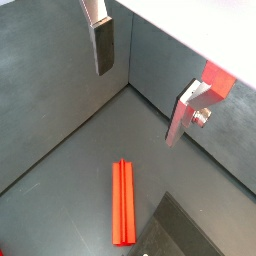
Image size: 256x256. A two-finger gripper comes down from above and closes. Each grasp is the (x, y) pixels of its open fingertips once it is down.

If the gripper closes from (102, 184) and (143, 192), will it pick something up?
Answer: Yes

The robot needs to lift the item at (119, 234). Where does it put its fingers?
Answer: [[106, 202], [138, 201]]

